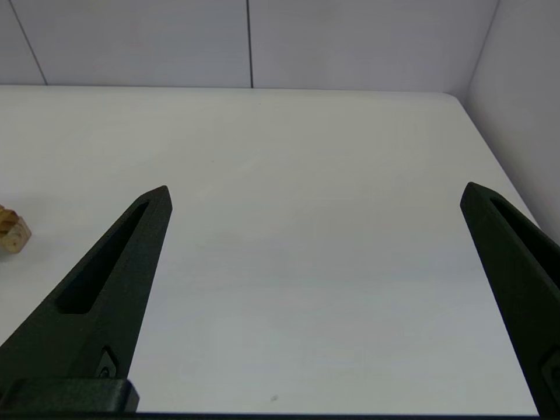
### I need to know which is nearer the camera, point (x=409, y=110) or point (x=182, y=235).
Point (x=182, y=235).

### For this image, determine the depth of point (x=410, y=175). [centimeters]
54.7 centimetres.

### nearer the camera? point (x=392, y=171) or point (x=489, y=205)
Point (x=489, y=205).

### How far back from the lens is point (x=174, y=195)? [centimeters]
50.9 centimetres.

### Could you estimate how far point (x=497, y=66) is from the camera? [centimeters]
65.5 centimetres.

